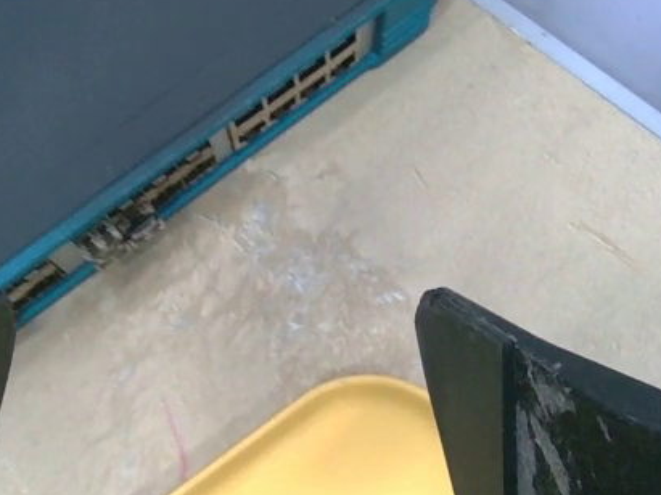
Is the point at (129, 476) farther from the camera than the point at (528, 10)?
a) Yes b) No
b
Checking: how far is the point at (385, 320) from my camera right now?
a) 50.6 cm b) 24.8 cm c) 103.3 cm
b
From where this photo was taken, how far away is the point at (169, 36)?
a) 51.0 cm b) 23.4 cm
b
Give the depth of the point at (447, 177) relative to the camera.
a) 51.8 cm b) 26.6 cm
b
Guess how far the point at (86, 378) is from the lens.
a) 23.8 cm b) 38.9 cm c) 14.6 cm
a
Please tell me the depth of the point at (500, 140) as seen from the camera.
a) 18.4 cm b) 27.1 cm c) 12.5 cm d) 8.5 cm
b
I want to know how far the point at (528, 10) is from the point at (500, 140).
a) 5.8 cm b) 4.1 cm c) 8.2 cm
c
